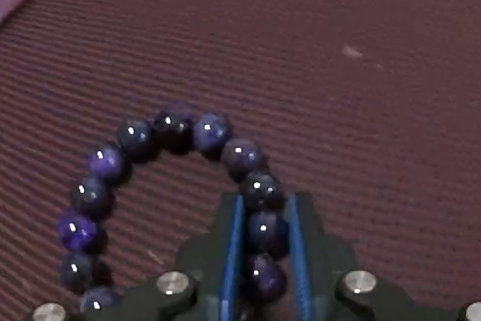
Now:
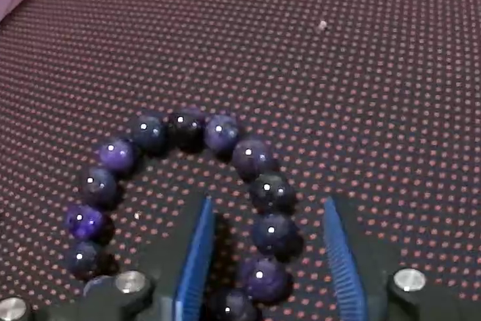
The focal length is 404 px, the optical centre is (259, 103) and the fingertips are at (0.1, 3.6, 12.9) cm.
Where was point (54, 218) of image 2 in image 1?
[46, 229]
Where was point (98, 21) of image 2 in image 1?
[101, 24]
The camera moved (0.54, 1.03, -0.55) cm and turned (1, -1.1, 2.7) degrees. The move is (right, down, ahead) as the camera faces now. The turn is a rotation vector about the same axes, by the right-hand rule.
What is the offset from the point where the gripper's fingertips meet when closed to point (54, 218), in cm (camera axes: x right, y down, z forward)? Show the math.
In image 1: (46, 229)
Lens distortion: too large to triangulate
Depth ≈ 13.4 cm
Right of the camera ≈ -7.7 cm
Down from the camera ≈ 4.3 cm
From the fingertips = (right, down, depth) - fingertips = (-7.7, 4.3, 13.4) - (0.1, 3.6, 12.9) = (-7.8, 0.7, 0.5) cm
If I closed now, would that point be between the fingertips? no
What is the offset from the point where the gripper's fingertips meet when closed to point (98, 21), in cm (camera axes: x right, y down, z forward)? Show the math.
In image 1: (101, 24)
Lens distortion: too large to triangulate
Depth ≈ 20.1 cm
Right of the camera ≈ -8.6 cm
Down from the camera ≈ -4.4 cm
From the fingertips = (right, down, depth) - fingertips = (-8.6, -4.4, 20.1) - (0.1, 3.6, 12.9) = (-8.7, -8.0, 7.2) cm
If I closed now, would that point be between the fingertips? no
